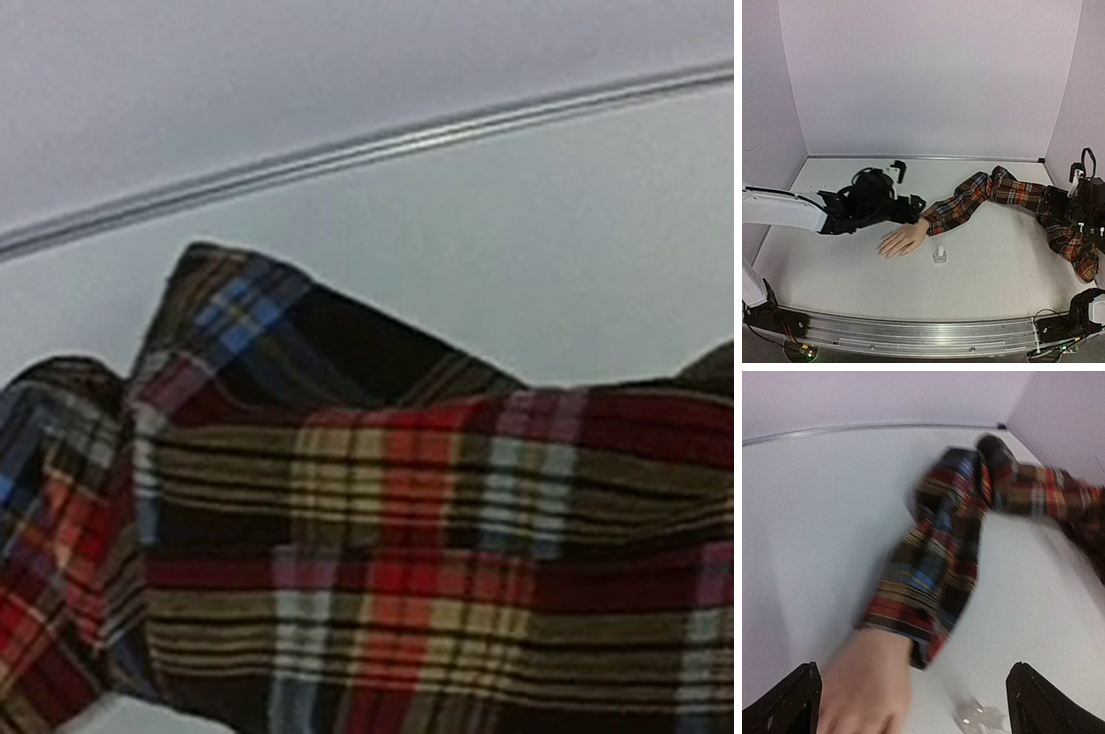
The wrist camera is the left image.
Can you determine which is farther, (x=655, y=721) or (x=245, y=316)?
(x=245, y=316)

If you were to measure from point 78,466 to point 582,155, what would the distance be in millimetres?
264

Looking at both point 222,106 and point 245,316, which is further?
point 222,106

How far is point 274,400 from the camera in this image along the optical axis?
1.117 ft

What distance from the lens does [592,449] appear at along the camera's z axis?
279 millimetres

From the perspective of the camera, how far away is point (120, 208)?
585mm

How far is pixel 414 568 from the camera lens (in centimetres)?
28.6

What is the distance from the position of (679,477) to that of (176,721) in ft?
0.597

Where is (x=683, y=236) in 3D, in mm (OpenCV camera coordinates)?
(122, -52, 455)

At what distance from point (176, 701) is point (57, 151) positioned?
33.9cm

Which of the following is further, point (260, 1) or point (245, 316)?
point (260, 1)

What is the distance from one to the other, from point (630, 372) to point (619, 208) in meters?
0.092

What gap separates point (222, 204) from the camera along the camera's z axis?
551 mm

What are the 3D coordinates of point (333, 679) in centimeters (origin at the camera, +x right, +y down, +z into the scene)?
(-0.9, 7.6, 28.8)

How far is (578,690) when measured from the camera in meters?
0.256

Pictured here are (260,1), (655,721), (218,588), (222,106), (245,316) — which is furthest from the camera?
(222,106)

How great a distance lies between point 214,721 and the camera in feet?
1.089

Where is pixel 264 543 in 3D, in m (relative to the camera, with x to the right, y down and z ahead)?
(-0.027, 0.045, 0.306)

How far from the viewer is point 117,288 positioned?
528 mm

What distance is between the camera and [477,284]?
46.8 cm

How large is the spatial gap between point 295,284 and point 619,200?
17.4 centimetres

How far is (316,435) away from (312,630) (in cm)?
4.9

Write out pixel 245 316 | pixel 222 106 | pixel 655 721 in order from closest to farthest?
pixel 655 721 → pixel 245 316 → pixel 222 106
